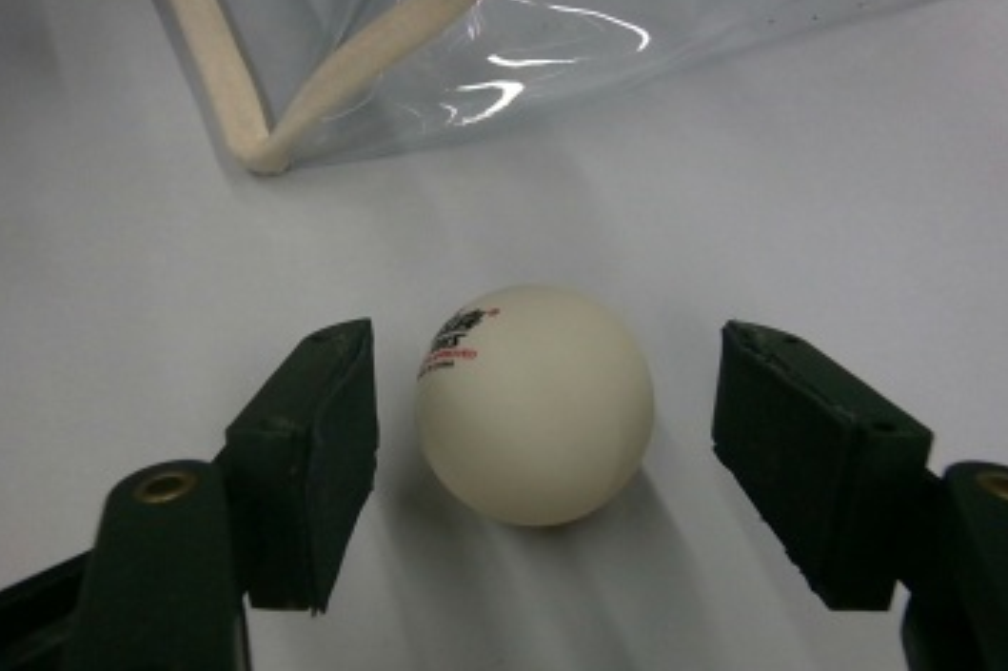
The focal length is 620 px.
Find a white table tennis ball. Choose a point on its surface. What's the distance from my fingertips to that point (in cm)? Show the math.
Where the fingertips would meet: at (544, 364), depth ≈ 11.2 cm
White table tennis ball: at (532, 378), depth ≈ 8.8 cm
Forward = object depth − fingertip depth = 8.8 − 11.2 = -2.4 cm
Right of the fingertips ≈ -0.4 cm
Down from the fingertips ≈ 0.1 cm
Total distance = √(forward² + right² + down²) = √((-2.4)² + (-0.4)² + 0.1²) = 2.4 cm
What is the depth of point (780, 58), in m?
0.180
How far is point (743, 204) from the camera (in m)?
0.154
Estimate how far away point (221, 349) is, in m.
0.125
